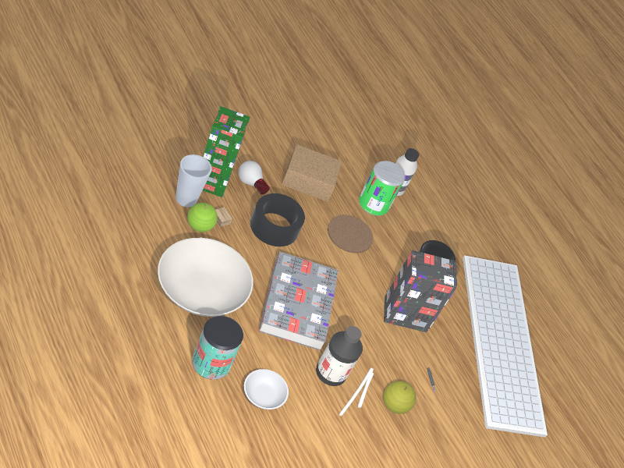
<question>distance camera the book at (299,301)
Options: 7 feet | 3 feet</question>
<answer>7 feet</answer>
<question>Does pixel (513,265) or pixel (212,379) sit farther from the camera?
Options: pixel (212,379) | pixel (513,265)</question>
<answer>pixel (513,265)</answer>
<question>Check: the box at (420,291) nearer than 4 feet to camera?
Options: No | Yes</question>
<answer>No</answer>
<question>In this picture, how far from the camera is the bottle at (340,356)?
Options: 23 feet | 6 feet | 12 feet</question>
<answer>6 feet</answer>
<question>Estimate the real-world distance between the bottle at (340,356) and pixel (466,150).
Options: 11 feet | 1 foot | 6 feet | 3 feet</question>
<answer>3 feet</answer>
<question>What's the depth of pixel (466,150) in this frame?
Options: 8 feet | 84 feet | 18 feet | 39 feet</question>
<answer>8 feet</answer>
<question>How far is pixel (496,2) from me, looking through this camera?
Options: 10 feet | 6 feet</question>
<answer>10 feet</answer>
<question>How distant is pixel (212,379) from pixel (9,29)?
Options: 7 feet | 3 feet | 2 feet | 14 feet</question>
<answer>3 feet</answer>
